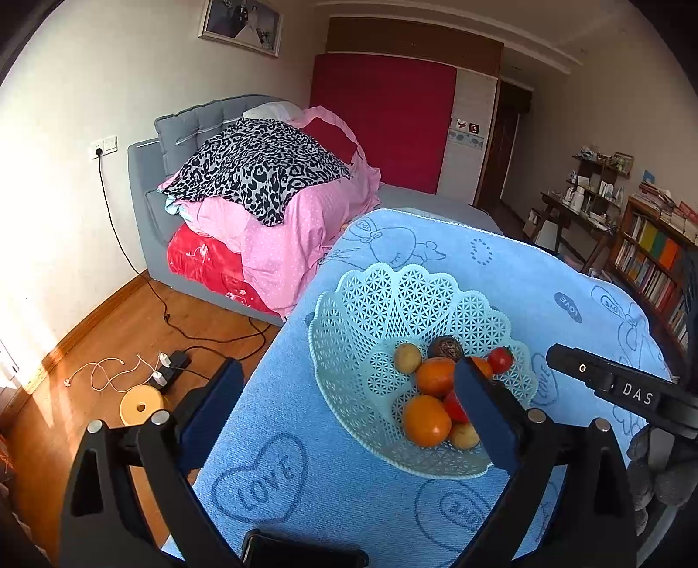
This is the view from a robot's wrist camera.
Operator: checking depth order, the dark round fruit at pixel (445, 348) or point (167, 386) nearer the camera?
Robot: dark round fruit at pixel (445, 348)
Operator: Is it more than 40 centimetres from the camera to the desk at pixel (279, 437)?
Robot: no
Operator: Quick one: depth of the small yellow-brown fruit at pixel (407, 357) (centimetres)? Roughly is fine. Digits only.
Robot: 23
Operator: How far into the scene is the grey bed at pixel (144, 184), counting from the camera (centimetres)? Roughly is fine. Digits only.
Robot: 110
Operator: need distance the red tomato at pixel (501, 359) to the basket at pixel (349, 315)
Measure in centimetres. Roughly is fine. Digits only.
Robot: 15
Operator: Does the red tomato at pixel (501, 359) or point (213, 247) sit farther from the camera?
Robot: point (213, 247)
